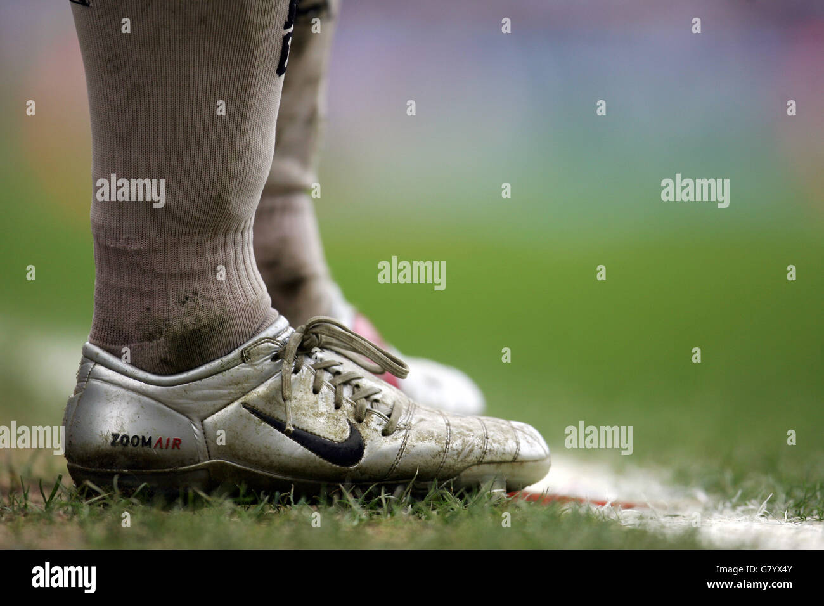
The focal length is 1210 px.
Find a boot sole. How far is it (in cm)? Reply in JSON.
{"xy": [279, 483], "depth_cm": 73.8}
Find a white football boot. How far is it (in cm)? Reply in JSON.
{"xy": [284, 422], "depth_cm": 73.5}
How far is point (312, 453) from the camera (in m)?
0.735
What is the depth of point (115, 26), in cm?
69.3
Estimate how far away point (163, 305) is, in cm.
73.1
